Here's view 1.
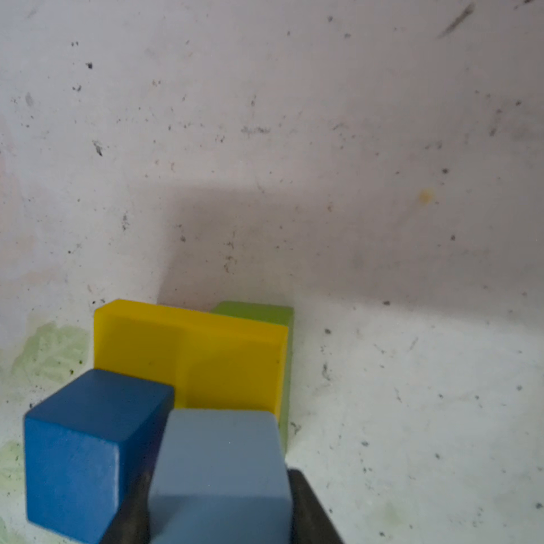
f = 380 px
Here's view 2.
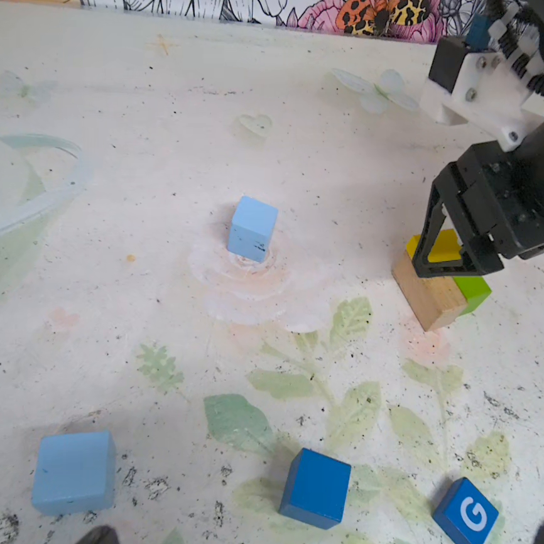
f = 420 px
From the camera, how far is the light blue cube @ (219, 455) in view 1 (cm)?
Roughly 8.3 cm.
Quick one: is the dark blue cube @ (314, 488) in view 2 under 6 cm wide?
Yes.
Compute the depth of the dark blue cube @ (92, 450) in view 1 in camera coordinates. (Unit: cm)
Around 9.1 cm.
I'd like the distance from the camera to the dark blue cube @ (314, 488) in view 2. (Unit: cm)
Estimated at 23.0 cm.
